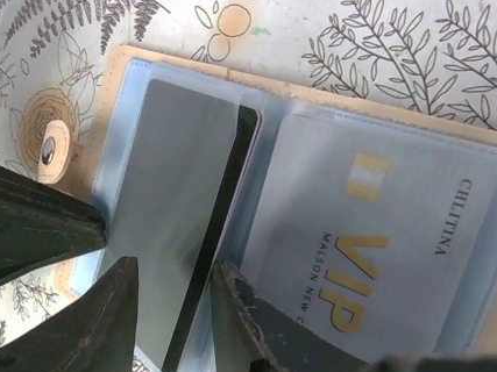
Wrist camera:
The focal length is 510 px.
If the arm adds an item to the left end of the row formed by the flat grey card at <178, 180> and the whitish VIP card at <375, 260>, which one does it go next to, the whitish VIP card at <375, 260> or the flat grey card at <178, 180>? The flat grey card.
On a mirror-reversed display of this view, which side of the flat grey card at <178, 180> would the whitish VIP card at <375, 260> show up on, right or left? Left.
